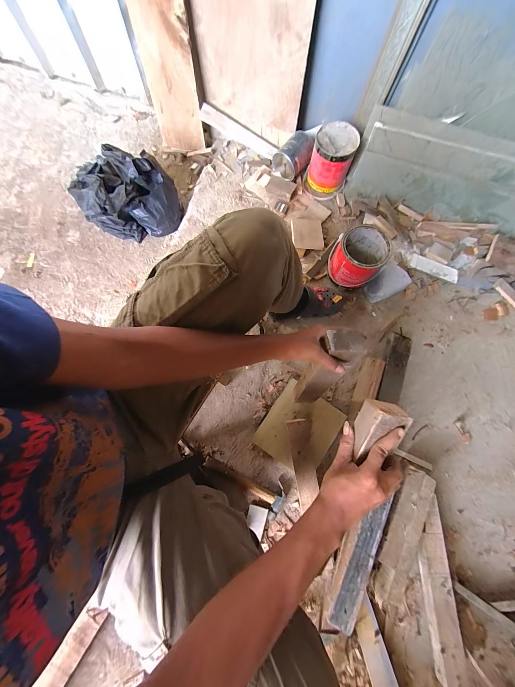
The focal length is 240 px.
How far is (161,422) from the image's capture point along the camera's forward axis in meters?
0.398

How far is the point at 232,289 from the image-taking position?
13.03 inches

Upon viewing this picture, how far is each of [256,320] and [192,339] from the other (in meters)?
0.118

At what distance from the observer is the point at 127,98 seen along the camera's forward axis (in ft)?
3.619

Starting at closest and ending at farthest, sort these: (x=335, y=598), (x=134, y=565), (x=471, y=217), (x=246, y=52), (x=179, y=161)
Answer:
(x=134, y=565), (x=335, y=598), (x=246, y=52), (x=471, y=217), (x=179, y=161)

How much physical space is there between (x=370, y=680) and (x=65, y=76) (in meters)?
2.428

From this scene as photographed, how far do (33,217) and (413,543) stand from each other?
5.390 ft

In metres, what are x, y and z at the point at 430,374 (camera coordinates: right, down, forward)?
(0.575, 0.104, 0.793)

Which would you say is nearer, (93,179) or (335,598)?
(335,598)

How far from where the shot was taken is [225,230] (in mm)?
324

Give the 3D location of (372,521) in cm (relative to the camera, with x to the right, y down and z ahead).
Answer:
(28.8, 44.6, 59.9)

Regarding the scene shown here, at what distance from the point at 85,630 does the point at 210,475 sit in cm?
42.0

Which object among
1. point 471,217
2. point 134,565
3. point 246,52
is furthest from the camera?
point 471,217

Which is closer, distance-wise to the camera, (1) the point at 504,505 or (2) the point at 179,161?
(1) the point at 504,505

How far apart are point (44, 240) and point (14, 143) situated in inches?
20.65

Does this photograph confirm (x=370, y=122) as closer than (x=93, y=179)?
No

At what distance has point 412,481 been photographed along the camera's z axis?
2.139ft

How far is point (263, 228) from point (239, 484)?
25.82 inches

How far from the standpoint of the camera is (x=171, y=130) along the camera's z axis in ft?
3.277

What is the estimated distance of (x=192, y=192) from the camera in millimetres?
981

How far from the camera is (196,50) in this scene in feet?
2.719

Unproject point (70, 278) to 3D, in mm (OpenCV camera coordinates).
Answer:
(-695, -242, 888)

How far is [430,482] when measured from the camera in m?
0.649
